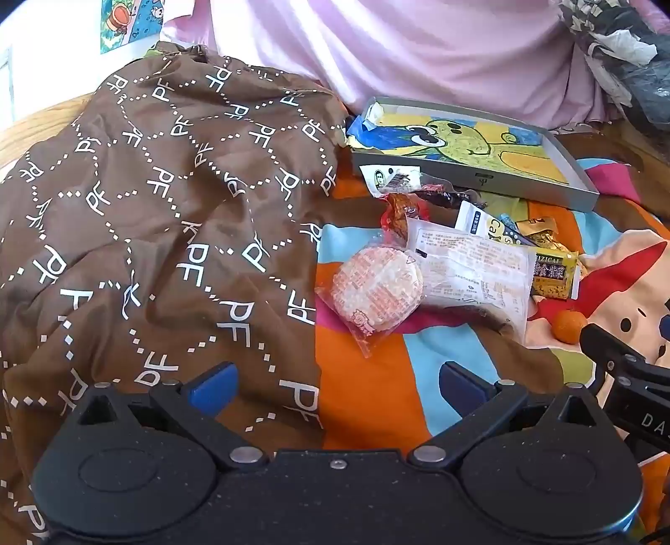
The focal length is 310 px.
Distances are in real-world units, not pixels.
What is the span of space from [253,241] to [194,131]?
18.2cm

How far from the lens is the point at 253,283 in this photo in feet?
0.792

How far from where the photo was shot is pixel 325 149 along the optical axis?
360mm

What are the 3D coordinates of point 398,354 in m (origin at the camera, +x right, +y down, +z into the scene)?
(0.046, 0.050, 0.235)

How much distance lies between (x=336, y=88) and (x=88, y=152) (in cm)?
42.6

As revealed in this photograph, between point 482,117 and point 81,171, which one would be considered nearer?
point 81,171

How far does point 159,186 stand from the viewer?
0.268m

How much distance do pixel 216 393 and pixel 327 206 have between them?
11.08 inches

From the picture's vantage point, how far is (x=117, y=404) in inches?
2.84

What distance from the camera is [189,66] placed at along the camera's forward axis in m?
0.273

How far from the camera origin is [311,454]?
0.202 ft

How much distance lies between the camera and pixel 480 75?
18.11 inches

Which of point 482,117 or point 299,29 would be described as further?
point 482,117

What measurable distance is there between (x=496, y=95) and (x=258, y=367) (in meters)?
0.632

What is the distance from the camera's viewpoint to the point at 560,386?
7.49 inches

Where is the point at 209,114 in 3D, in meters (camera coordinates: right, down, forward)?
(-0.164, -0.222, 0.328)

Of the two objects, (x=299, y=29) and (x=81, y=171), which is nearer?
(x=81, y=171)

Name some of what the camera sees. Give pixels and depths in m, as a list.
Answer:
- red pack [402,214]: 0.316 m
- brown cloth [158,218]: 0.265 m
- rice cracker pack [377,289]: 0.240 m
- cartoon sheet [377,398]: 0.189 m
